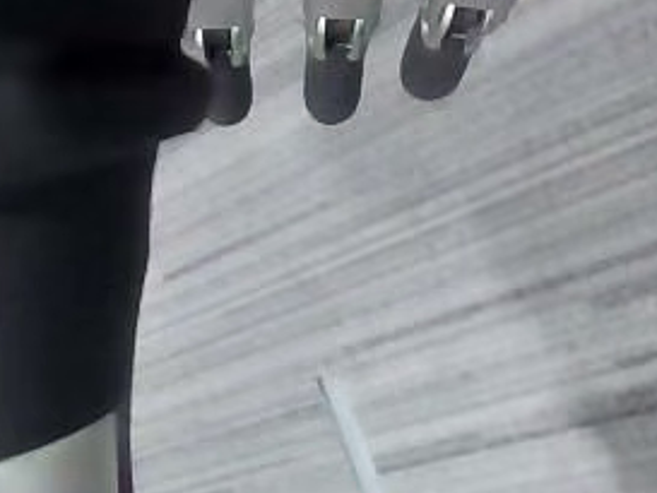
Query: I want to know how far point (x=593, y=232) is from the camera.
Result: From the lens, point (x=593, y=232) is about 60.4 centimetres away.
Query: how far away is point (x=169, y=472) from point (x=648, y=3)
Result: The real-world distance between point (x=648, y=3) and point (x=169, y=472) is approximately 64.1 centimetres.
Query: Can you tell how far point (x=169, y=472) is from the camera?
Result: Point (x=169, y=472) appears at a camera distance of 80.3 centimetres.
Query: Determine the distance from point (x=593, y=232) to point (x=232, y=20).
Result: Measured point to point, point (x=593, y=232) and point (x=232, y=20) are 50.3 centimetres apart.
